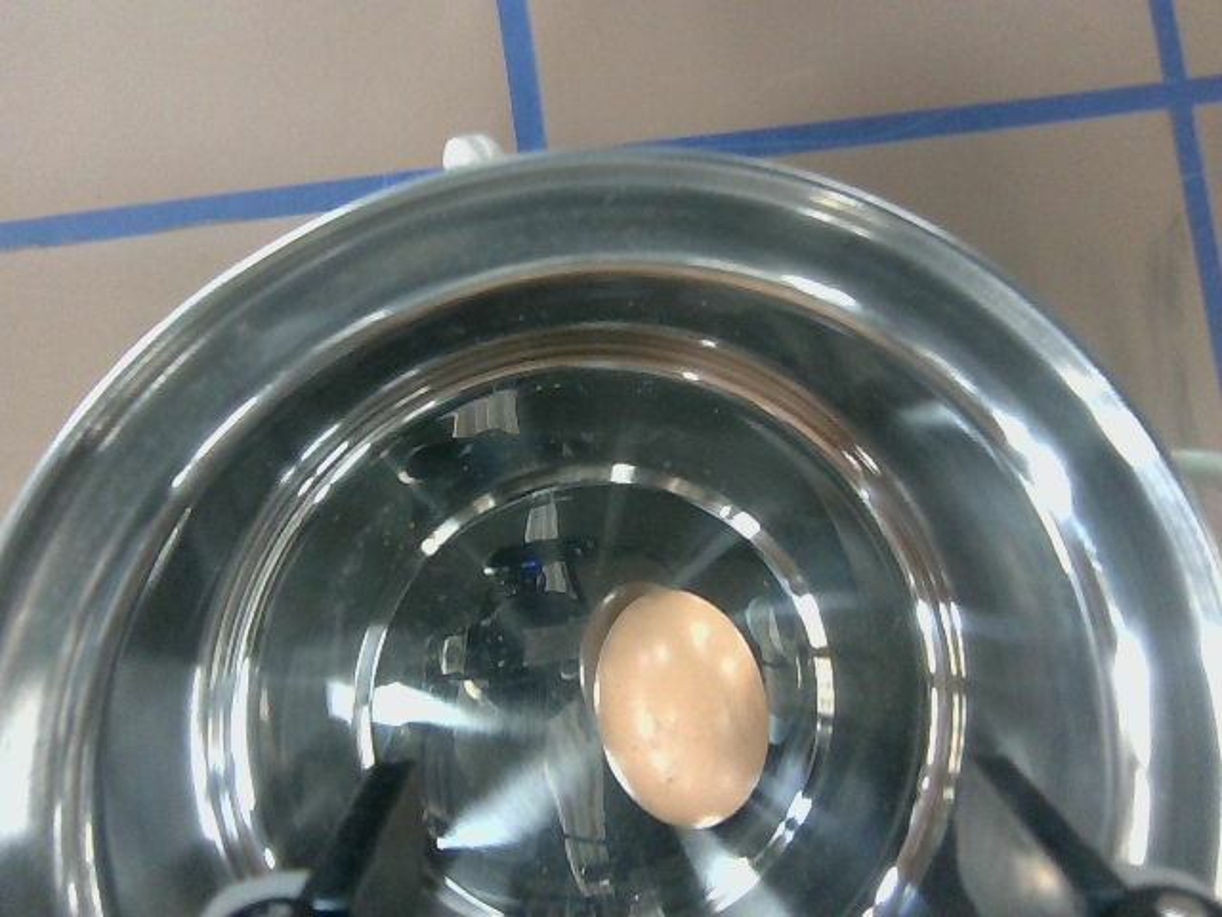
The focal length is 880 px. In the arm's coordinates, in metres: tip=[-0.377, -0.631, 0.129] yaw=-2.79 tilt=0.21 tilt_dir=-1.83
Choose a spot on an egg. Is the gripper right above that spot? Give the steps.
Egg: pixel (680, 705)
Spot straight below the gripper: (632, 700)
Error right in the image ≈ 0.012 m
Error up in the image ≈ -0.001 m
Image right, in the arm's axes = (cos(yaw), sin(yaw)) = (cos(-2.79), sin(-2.79)) = (-0.939, -0.344)
Image up, in the arm's axes = (-sin(yaw), cos(yaw)) = (0.344, -0.939)
Move = error right × image right + error up × image up = 0.012 × (-0.939, -0.344) + (-0.001) × (0.344, -0.939) = (-0.012, -0.003) m
Goal = tip + move = (-0.377, -0.631) + (-0.012, -0.003) = (-0.389, -0.634) m
Length of the move = √((-0.012)² + (-0.003)²) = 0.012 m
Lined up (within 0.02 m)? 0.012 < 0.02, so yes
